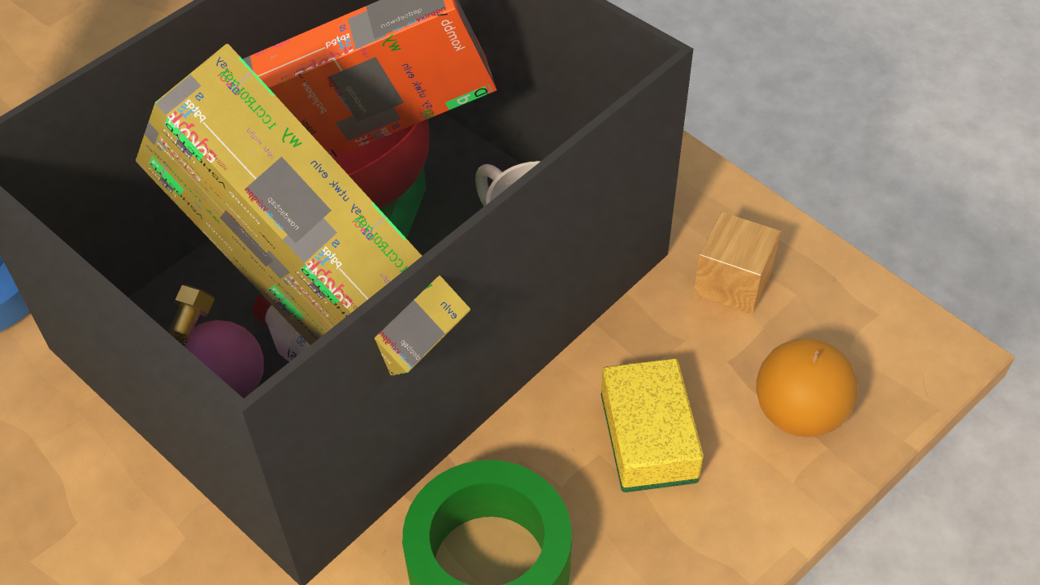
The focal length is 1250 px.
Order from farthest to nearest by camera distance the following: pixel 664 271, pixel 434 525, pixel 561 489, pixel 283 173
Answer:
pixel 664 271 > pixel 561 489 > pixel 434 525 > pixel 283 173

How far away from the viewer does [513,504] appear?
863 mm

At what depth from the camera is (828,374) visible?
34.59 inches

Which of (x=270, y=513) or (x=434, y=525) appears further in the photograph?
(x=434, y=525)

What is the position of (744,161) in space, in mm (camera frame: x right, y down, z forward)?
(406, -237, 2260)

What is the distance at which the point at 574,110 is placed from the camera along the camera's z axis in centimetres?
99.2

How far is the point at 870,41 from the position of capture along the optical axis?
246.0cm

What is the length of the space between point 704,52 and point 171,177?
5.810 feet

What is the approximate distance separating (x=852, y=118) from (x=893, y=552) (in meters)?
0.888

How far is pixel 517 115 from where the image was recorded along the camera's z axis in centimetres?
105.5

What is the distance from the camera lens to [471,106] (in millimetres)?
1097

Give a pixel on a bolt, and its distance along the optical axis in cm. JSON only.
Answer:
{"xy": [189, 311], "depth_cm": 89.8}

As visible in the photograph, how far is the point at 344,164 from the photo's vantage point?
1.011 meters

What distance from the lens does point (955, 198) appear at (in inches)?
86.51

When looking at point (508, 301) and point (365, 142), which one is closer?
point (508, 301)

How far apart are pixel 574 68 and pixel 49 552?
0.519 metres

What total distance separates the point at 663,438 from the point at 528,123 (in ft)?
1.023

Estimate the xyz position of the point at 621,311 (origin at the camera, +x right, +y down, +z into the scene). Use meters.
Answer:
(0.081, 0.015, 0.997)
